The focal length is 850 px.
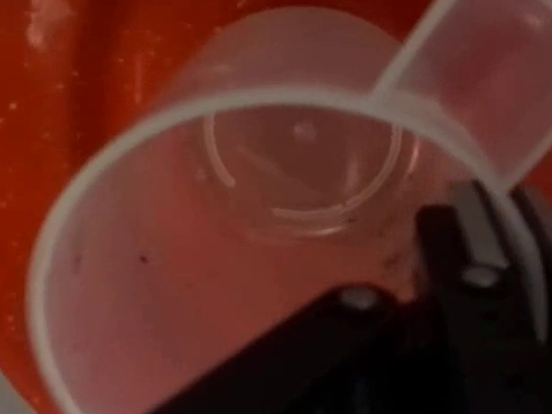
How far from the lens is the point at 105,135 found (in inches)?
8.11

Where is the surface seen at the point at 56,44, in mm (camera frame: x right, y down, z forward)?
(-49, -37, 192)

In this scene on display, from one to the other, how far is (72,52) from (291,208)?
6.7 cm

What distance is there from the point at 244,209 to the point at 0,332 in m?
0.066

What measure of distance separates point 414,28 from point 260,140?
5.2cm

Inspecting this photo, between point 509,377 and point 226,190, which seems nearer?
point 509,377

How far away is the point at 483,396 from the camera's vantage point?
9.6 centimetres

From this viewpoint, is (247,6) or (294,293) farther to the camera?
(294,293)

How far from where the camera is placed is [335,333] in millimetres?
114

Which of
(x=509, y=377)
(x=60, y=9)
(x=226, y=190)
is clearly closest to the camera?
(x=509, y=377)

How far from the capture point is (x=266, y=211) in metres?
0.222

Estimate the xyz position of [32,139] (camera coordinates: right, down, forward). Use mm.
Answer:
(-55, -16, 199)

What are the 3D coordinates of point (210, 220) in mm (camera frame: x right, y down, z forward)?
(-16, 3, 217)

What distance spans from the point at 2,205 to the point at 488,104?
0.380 feet

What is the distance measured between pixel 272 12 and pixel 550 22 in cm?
6.5

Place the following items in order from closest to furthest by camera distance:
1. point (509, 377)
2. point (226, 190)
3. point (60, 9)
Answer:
point (509, 377), point (60, 9), point (226, 190)

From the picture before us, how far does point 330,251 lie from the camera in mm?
223

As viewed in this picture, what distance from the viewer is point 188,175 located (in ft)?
0.697

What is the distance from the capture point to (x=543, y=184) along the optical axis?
8.44 inches

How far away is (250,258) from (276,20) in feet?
0.203

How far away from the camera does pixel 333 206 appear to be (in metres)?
0.222

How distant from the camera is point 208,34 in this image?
201 millimetres

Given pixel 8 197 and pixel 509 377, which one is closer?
pixel 509 377
